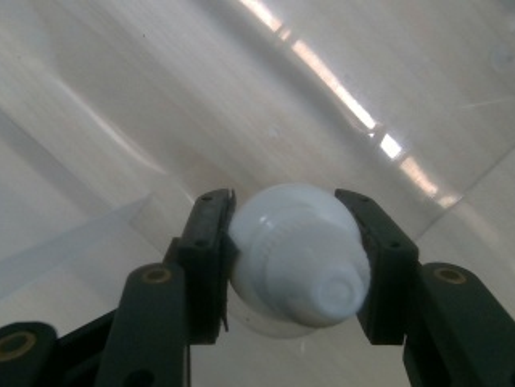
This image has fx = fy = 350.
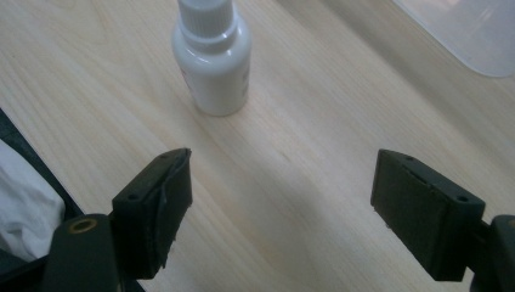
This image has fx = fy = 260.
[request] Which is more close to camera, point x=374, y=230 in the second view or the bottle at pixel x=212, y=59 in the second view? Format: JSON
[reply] {"value": "bottle at pixel x=212, y=59 in the second view"}
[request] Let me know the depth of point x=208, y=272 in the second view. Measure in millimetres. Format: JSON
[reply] {"value_mm": 129}
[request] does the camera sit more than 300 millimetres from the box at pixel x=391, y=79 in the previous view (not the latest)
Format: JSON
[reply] {"value": false}
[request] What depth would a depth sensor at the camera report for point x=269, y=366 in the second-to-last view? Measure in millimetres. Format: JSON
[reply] {"value_mm": 159}
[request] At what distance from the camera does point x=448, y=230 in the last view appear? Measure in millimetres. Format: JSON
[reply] {"value_mm": 66}
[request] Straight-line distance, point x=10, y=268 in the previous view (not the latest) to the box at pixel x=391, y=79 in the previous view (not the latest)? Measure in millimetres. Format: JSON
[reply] {"value_mm": 181}
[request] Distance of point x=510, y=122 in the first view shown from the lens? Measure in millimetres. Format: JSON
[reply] {"value_mm": 137}
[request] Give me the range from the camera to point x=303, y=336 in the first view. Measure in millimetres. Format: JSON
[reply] {"value_mm": 156}
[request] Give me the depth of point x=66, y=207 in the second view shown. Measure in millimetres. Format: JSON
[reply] {"value_mm": 207}
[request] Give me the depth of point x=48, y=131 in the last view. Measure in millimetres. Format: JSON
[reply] {"value_mm": 139}
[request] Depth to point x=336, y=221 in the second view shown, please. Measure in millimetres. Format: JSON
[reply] {"value_mm": 137}
